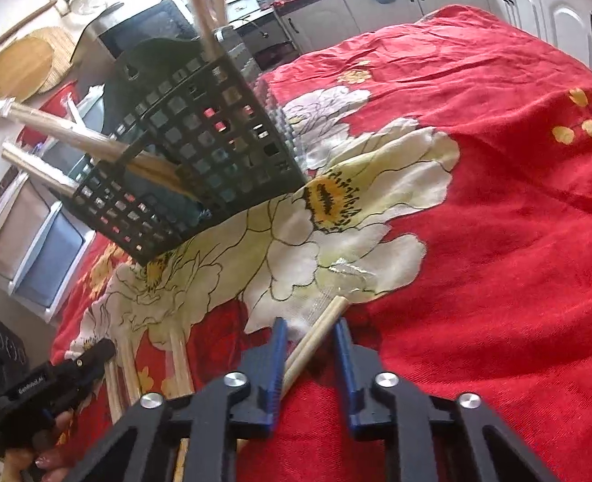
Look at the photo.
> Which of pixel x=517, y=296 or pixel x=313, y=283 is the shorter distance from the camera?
Pixel x=517, y=296
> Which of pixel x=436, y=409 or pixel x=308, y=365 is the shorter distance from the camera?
Pixel x=436, y=409
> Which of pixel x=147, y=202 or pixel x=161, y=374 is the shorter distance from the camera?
Pixel x=161, y=374
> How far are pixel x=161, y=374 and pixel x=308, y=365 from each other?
104mm
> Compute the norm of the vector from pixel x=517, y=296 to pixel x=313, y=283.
95mm
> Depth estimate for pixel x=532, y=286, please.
79mm
